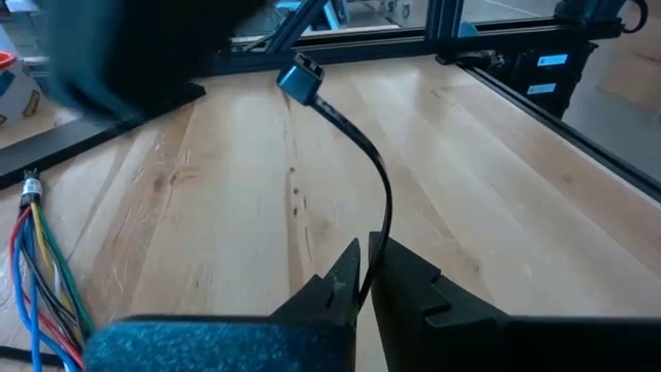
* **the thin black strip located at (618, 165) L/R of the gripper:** right
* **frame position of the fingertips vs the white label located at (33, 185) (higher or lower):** lower
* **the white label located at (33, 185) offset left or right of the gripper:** left by 22.0 cm
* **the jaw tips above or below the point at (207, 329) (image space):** above
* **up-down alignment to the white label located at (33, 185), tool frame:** down by 2.2 cm
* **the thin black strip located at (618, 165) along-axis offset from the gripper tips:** 14.2 cm
